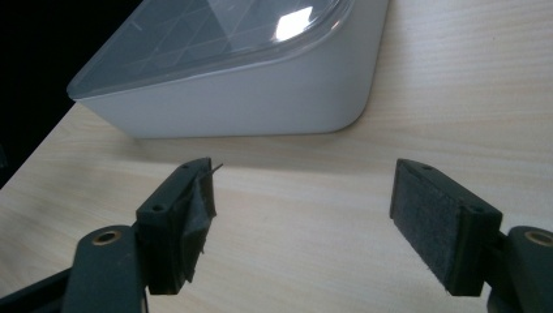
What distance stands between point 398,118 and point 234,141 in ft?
0.471

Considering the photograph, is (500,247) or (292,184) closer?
(500,247)

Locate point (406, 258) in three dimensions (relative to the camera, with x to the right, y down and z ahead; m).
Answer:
(0.071, 0.056, 0.154)

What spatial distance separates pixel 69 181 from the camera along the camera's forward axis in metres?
0.359

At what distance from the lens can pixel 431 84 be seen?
0.689ft

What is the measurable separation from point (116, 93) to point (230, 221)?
15.8 cm

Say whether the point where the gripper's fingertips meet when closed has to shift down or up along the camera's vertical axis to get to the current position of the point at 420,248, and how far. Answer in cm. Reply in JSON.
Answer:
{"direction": "down", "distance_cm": 2.0}

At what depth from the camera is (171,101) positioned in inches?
9.83

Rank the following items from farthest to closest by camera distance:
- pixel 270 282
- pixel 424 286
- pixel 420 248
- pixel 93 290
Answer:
pixel 270 282
pixel 424 286
pixel 420 248
pixel 93 290

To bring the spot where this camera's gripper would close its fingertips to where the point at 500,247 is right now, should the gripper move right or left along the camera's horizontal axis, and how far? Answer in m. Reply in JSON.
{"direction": "right", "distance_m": 0.041}

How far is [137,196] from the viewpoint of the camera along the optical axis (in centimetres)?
28.4

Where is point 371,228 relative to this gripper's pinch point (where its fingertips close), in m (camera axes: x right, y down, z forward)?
(0.049, 0.037, 0.059)

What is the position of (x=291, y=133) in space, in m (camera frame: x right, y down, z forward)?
(0.013, -0.019, 0.239)

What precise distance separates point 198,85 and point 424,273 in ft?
0.631

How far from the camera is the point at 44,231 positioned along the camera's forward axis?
0.320 m

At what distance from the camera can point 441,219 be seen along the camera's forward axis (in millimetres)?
69

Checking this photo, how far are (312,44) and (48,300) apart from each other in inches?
5.92

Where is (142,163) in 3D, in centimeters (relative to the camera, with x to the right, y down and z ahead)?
(-14.7, 0.8, 31.2)

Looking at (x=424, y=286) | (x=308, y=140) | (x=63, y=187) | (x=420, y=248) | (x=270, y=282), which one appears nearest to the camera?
(x=420, y=248)

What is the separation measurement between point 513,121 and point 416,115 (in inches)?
2.12

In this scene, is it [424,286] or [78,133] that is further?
[78,133]

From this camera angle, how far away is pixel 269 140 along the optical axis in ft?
0.819

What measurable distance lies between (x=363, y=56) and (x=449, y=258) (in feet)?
0.503

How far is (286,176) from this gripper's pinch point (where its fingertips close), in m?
0.108

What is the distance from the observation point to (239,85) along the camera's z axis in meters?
0.203

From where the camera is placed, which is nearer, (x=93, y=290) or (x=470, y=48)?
(x=93, y=290)

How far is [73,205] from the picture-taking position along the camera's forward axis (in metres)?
0.325
